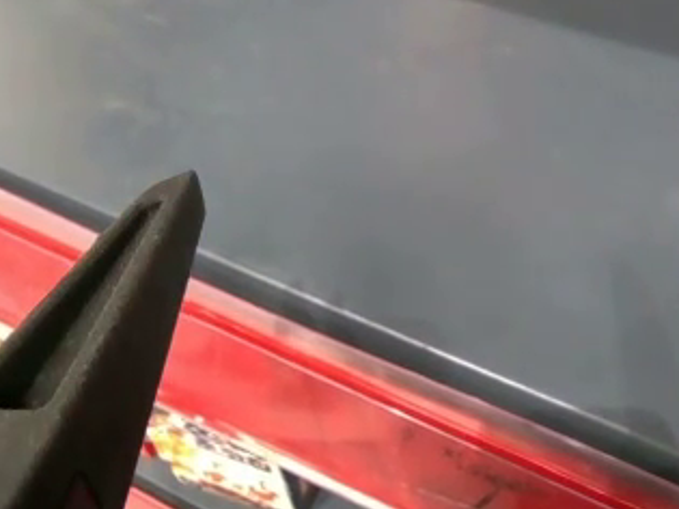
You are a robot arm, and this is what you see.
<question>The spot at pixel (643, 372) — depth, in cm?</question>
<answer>15.3 cm</answer>
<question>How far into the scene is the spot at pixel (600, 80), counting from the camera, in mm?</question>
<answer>206 mm</answer>
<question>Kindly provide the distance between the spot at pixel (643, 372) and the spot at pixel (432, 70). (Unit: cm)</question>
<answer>11.2 cm</answer>
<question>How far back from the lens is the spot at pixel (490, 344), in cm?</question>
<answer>16.0 cm</answer>
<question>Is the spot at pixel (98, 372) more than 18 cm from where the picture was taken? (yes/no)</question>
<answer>No</answer>
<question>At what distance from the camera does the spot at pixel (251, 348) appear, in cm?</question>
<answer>17.3 cm</answer>
